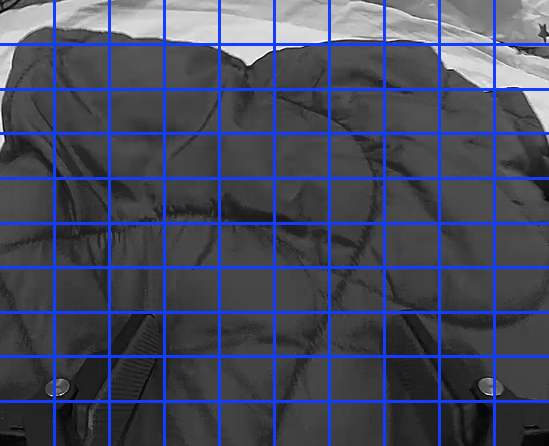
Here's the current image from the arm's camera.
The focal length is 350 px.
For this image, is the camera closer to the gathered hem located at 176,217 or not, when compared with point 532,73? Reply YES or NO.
YES
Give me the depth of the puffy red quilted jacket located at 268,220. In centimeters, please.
14.6
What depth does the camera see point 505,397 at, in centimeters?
6.4
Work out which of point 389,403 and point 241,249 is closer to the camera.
point 389,403
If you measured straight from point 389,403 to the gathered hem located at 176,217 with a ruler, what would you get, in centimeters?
11.1
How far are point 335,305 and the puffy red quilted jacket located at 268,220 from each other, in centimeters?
4.4
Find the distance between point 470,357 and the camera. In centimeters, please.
11.2
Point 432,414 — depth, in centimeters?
7.5
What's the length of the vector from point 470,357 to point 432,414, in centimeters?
4.9
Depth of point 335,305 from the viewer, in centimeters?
12.7
